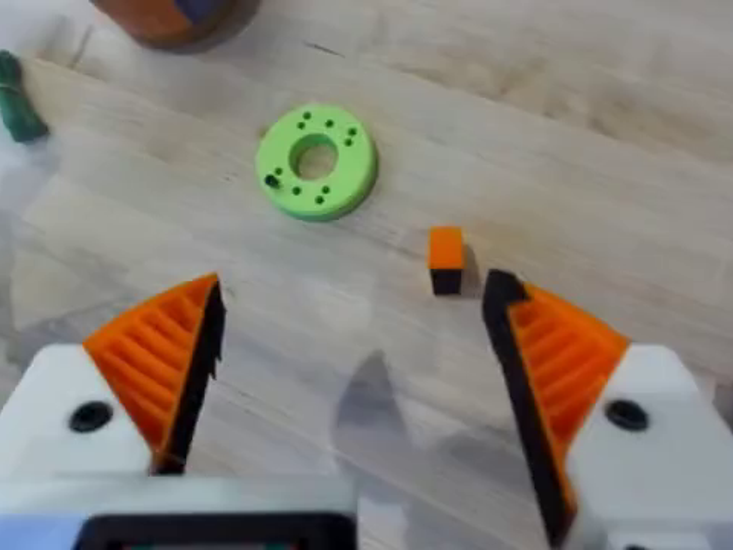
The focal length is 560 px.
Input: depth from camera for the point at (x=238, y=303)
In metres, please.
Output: 0.415 m
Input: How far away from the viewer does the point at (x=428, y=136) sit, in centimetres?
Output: 42.2 cm
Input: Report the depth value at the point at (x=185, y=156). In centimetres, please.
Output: 44.7 cm
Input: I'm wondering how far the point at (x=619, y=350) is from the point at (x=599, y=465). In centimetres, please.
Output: 3.9 cm
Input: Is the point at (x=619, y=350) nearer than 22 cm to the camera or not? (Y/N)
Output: Y
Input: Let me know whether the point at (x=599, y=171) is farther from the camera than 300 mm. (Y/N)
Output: Y
